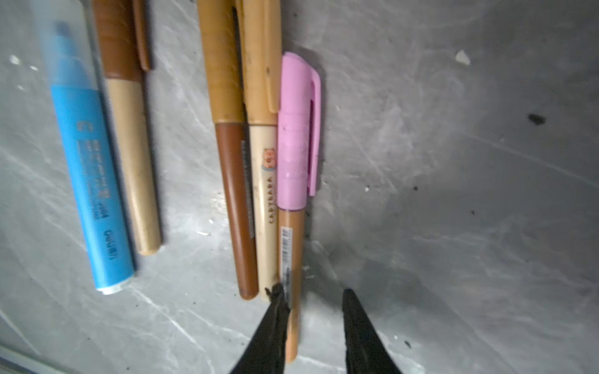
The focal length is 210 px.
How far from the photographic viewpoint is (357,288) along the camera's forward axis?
106 millimetres

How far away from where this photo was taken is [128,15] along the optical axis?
89mm

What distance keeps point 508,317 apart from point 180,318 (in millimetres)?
173

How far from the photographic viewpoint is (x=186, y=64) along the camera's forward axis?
0.316 feet

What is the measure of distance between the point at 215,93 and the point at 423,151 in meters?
0.091

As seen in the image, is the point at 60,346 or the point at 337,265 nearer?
the point at 337,265

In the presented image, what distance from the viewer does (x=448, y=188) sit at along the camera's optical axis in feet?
0.302

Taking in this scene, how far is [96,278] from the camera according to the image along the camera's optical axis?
10.8cm

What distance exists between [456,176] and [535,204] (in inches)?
1.36

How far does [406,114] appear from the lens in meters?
0.089

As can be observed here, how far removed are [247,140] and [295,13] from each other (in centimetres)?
5.3

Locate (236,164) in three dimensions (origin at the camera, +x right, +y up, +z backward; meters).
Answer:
(-0.032, 0.007, -0.093)

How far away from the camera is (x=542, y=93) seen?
0.267 ft

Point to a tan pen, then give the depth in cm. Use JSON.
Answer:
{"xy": [292, 243], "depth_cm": 9.7}

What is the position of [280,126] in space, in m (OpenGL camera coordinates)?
(-0.011, 0.021, -0.085)

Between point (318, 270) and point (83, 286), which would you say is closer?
point (318, 270)

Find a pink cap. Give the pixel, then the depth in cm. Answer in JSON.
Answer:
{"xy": [295, 129], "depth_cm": 8.5}

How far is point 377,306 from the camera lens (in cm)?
10.7

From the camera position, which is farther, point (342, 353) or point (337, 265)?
point (337, 265)
